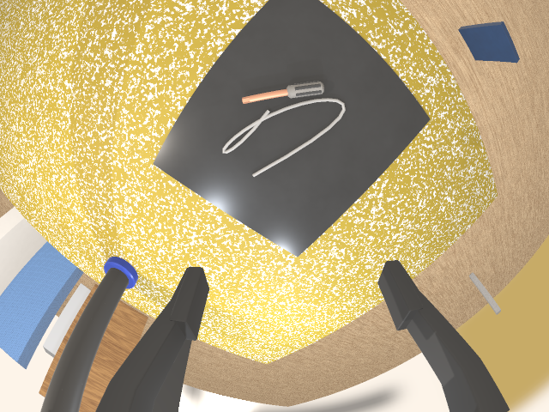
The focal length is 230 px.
When you look at this photo, can you tell me which of the two, the screwdriver @ (291, 92) or point (419, 195), is positioned farther away from the camera that took it?
=> point (419, 195)
how far away is point (332, 281) from the camera in this shot
Measure in cm. Leave out the unit.
=> 47.2
Camera-to-point (517, 197) range in cm? Leave out the unit.
=> 143.1
Depth to point (172, 237), please. Measure in cm. Leave out the unit.
=> 40.3
Measure the straight-line distance from point (172, 237) to the screwdriver @ (291, 92). Measure in cm. Leave out the unit.
=> 32.9
